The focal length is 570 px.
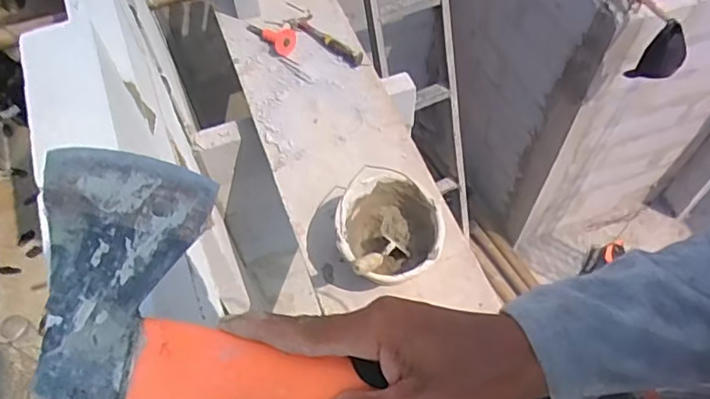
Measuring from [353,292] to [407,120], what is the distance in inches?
30.24

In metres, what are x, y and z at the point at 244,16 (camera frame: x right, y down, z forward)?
(-0.377, -0.622, 1.937)

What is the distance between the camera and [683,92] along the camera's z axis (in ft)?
7.92

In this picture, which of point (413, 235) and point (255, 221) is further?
point (255, 221)

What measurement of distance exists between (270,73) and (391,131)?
44.6cm

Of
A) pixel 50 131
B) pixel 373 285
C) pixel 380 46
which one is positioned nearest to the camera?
pixel 50 131

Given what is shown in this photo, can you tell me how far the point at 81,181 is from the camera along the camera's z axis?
0.875ft

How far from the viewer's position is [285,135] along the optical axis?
5.230 ft

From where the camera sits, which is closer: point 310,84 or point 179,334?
point 179,334

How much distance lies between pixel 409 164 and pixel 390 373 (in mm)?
1197

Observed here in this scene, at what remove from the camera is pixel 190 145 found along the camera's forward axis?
1.78 metres

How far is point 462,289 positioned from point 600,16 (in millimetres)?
1193

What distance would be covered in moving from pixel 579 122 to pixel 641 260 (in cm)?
218.3

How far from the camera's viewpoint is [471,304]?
1.29 meters

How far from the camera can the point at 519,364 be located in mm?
269

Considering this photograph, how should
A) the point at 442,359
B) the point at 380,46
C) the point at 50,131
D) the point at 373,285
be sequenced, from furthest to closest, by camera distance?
the point at 380,46 > the point at 373,285 > the point at 50,131 > the point at 442,359

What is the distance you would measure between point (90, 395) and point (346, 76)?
1.51 meters

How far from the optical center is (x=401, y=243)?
4.378 feet

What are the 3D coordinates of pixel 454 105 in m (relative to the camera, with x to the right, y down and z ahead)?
(0.469, -0.443, 2.675)

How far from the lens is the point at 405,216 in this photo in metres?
1.36

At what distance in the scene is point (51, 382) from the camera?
0.854ft

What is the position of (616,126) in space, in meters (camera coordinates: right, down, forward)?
(1.130, -0.316, 2.458)

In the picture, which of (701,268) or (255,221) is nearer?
(701,268)
